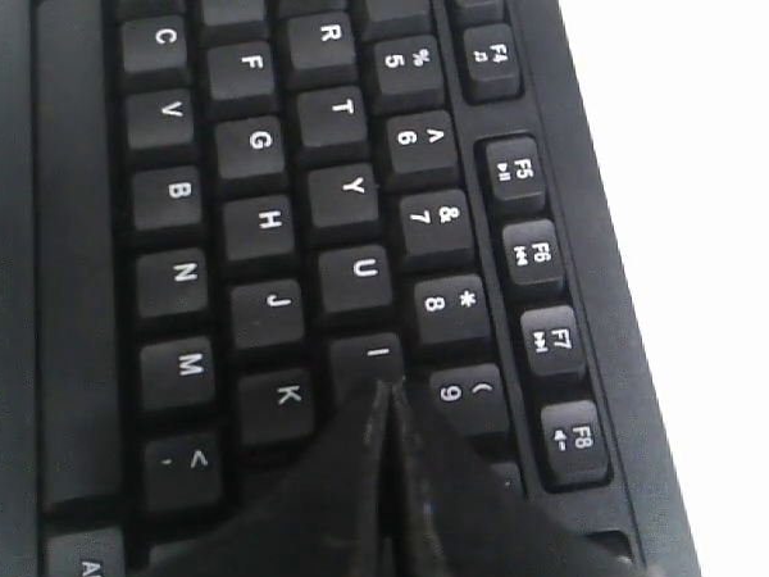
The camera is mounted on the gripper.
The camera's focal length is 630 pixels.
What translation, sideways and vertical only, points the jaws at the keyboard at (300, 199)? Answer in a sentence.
Shift it 0.7 inches to the left and 1.7 inches up.
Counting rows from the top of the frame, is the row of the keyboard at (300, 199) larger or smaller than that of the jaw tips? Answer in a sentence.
The row number is smaller for the keyboard at (300, 199).
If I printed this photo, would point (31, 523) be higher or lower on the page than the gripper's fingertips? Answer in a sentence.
In the photo, point (31, 523) appears lower than the gripper's fingertips.
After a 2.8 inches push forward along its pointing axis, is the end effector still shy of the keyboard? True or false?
False
